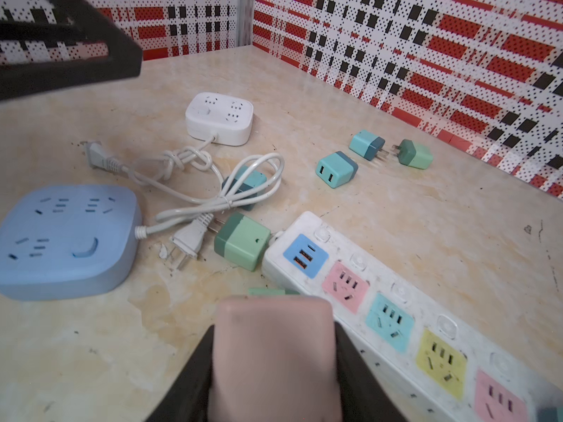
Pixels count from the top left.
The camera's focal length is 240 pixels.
Find the distance between the power strip at pixel x=359, y=261 and the table at pixel x=440, y=204. Give it in centimeters. No need to be exact.
Close to 22 centimeters.
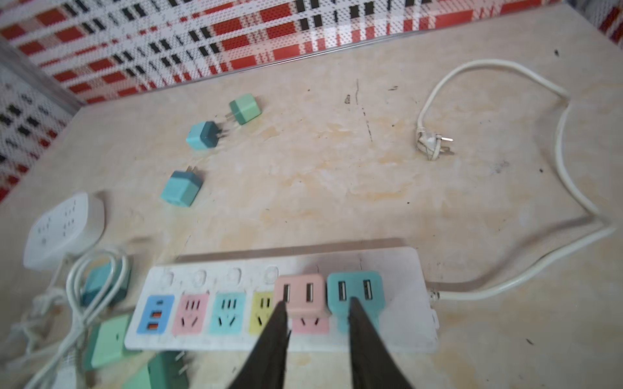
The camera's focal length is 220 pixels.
Find the distance between the pink plug at pixel x=300, y=294 and the power strip at pixel x=404, y=266. Give it in centimeters. No need to be exact.
Close to 10 centimeters.
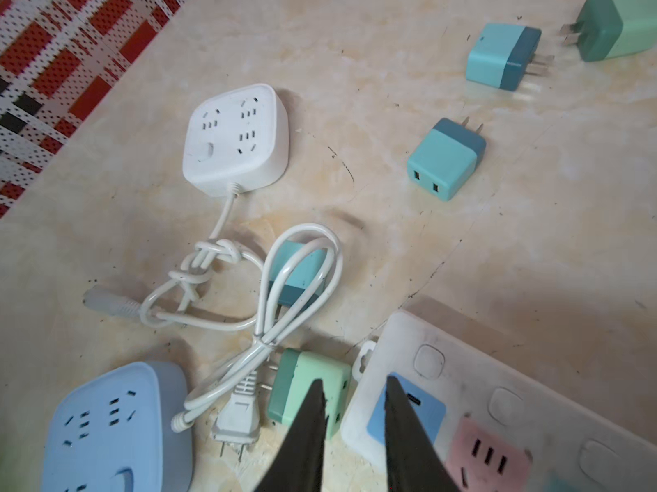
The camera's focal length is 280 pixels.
Find the distance between the mint-green plug at pixel x=292, y=383 and the long white power strip at pixel x=484, y=405. Give it in centimeters. No need to be exact.
Close to 11 centimeters.
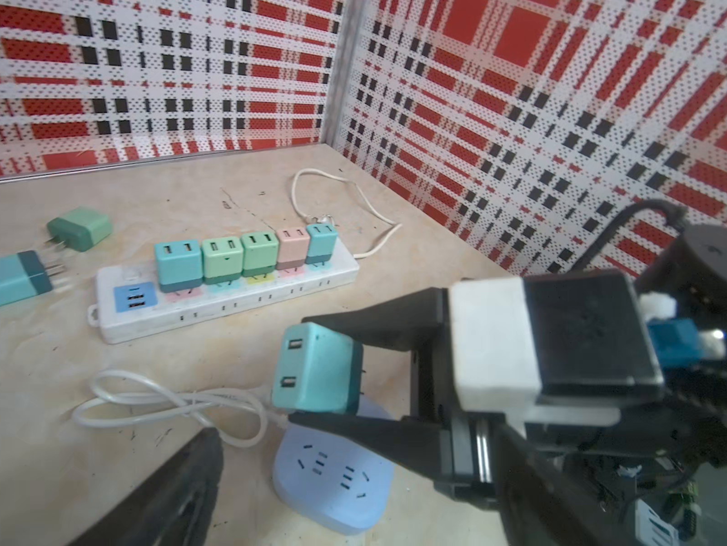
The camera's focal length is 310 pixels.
Find the distance between the small pale socket block at pixel x=334, y=482 and the teal plug at pixel x=315, y=373. Give it in centimeters. No need to be exact.
Close to 15 centimeters.
